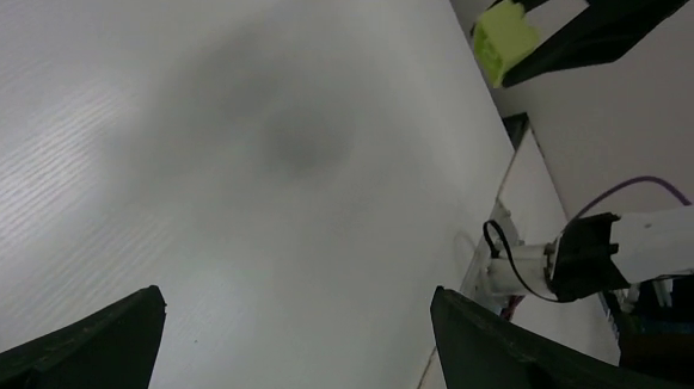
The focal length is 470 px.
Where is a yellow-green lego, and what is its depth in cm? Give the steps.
Position in the image: (504, 37)
Endpoints: (487, 11), (517, 62)
Size in the image = sqrt((517 - 487)^2 + (62 - 11)^2) = 59 px
Actual size: about 3.4 cm
Distance = focal length * actual size / size in the image = 470 * 3.4 / 59 = 27.1 cm
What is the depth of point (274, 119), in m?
0.397
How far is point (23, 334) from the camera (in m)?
0.252
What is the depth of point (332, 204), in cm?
43.8
